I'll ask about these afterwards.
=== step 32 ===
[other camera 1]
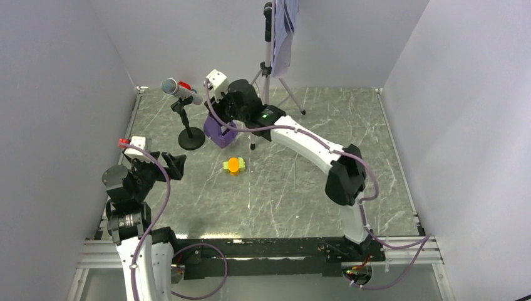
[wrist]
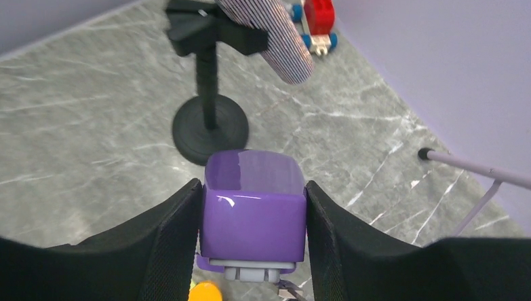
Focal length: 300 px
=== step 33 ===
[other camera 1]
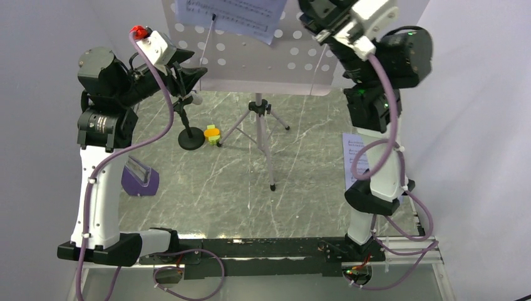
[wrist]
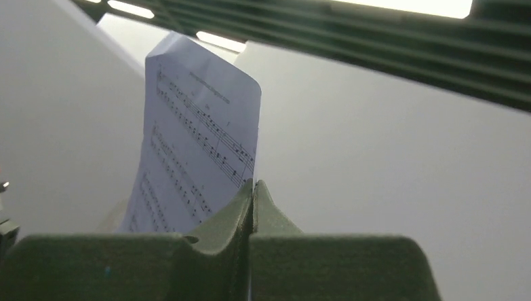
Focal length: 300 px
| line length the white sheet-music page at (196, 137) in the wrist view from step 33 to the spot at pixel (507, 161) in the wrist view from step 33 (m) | 0.633 |
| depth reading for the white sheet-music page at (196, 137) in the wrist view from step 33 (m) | 0.172 |
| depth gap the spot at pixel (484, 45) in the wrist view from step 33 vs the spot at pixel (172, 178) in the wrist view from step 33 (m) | 1.291 |
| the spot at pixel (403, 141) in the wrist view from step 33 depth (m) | 0.654 |
